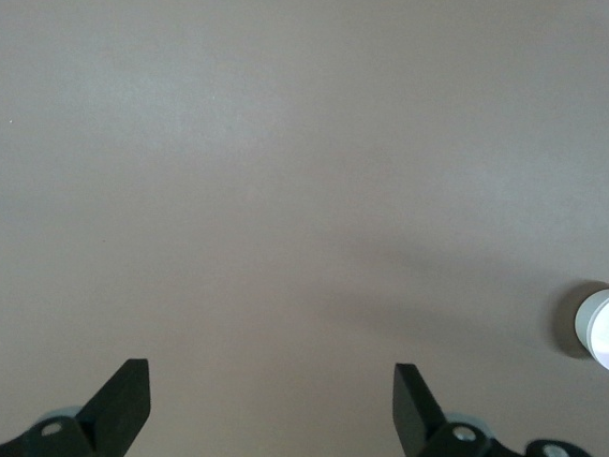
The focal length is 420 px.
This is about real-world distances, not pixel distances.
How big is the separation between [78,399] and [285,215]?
427 millimetres

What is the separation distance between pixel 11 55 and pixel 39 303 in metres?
0.35

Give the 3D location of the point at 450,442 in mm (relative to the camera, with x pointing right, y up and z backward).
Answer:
(37, -54, -104)

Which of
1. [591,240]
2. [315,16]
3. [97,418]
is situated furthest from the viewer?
[591,240]

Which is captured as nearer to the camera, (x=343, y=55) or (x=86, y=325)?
(x=343, y=55)

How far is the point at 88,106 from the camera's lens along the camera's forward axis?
569 mm

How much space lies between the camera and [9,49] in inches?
22.00

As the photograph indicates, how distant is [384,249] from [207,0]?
41.7 cm

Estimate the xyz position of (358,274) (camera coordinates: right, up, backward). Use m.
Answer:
(0.078, -0.066, -0.602)

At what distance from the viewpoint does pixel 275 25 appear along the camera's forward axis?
1.826 ft

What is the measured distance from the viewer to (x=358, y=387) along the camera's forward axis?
0.62 meters

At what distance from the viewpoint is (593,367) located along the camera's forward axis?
2.033 feet

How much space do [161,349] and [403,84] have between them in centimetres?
51.6

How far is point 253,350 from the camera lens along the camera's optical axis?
0.62 m

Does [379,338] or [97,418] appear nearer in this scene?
[97,418]

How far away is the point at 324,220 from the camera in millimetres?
592

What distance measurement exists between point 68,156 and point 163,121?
0.478 feet

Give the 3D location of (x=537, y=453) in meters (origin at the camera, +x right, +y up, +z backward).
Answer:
(0.055, -0.053, -0.098)

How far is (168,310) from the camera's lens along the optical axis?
0.61 metres

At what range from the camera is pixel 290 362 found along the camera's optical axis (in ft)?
2.03

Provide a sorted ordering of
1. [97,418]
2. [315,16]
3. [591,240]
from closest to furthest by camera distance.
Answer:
[97,418] → [315,16] → [591,240]

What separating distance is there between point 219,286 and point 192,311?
0.06 meters
